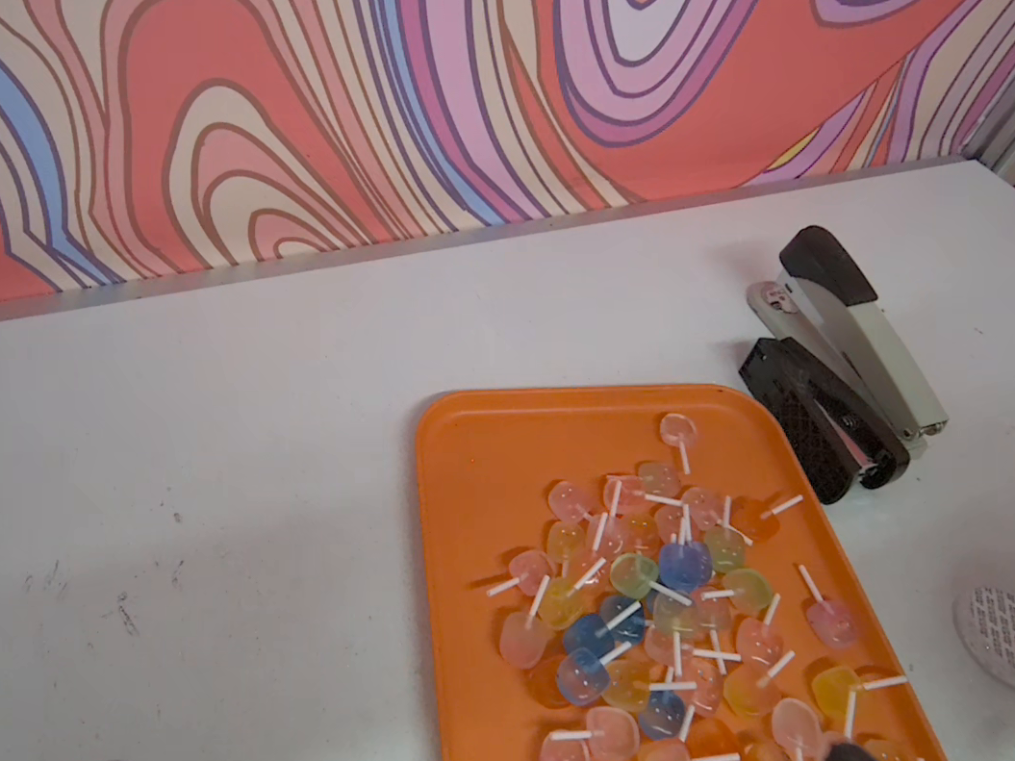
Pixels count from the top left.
Prompt: In this image, is the stapler narrower than 120 millimeters?
Response: Yes

